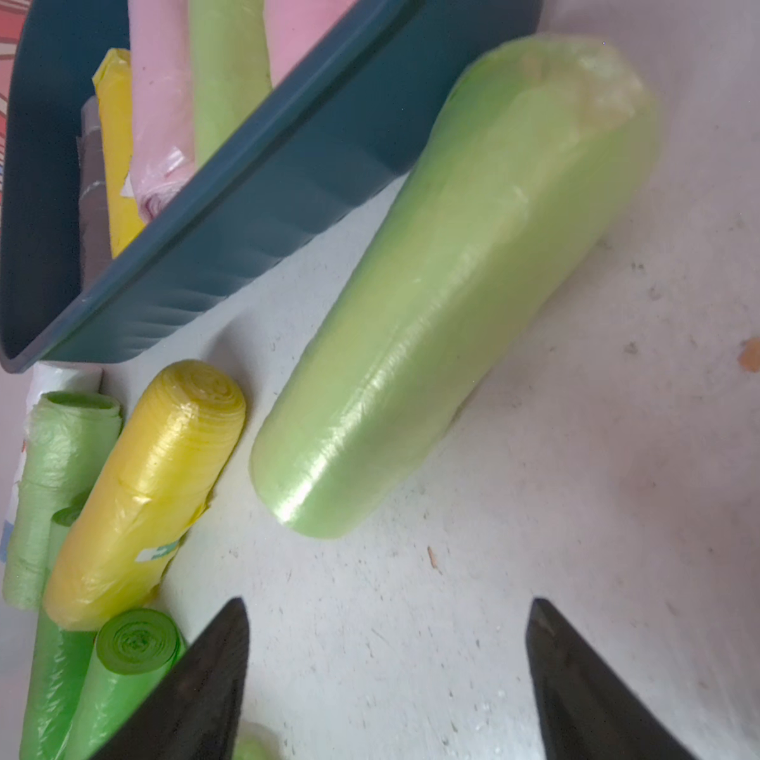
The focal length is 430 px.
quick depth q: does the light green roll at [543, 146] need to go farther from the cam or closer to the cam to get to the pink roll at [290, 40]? Farther.
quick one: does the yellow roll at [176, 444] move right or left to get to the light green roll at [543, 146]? Right.
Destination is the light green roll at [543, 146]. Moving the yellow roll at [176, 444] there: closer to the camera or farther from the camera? Closer.
